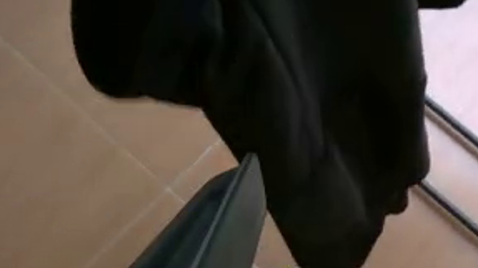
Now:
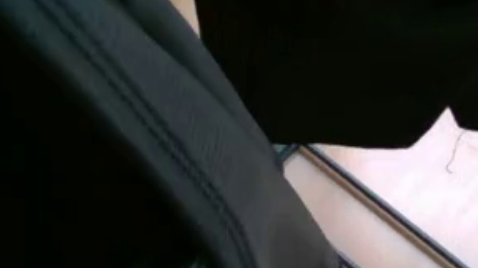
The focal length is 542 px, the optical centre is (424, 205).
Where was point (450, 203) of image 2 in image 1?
out of view
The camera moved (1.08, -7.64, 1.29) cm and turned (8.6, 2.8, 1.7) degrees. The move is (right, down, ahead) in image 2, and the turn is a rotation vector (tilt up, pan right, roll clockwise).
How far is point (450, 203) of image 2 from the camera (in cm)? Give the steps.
Same point in image 1: out of view, so can't triangulate
Estimated depth ≈ 137.9 cm
